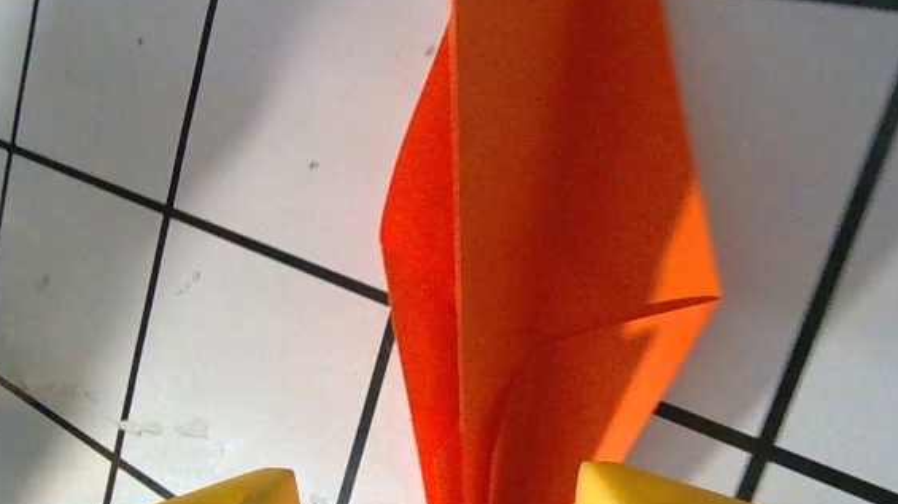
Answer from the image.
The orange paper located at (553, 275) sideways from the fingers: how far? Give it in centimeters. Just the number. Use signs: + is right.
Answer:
3.1
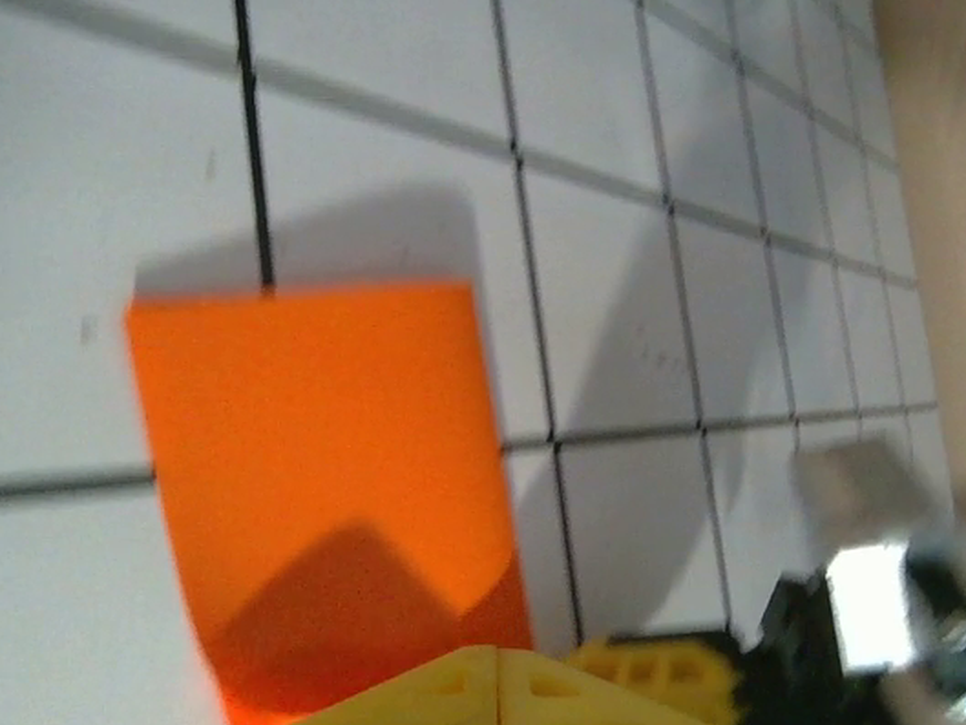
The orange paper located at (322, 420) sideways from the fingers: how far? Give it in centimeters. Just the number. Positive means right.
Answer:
-4.1
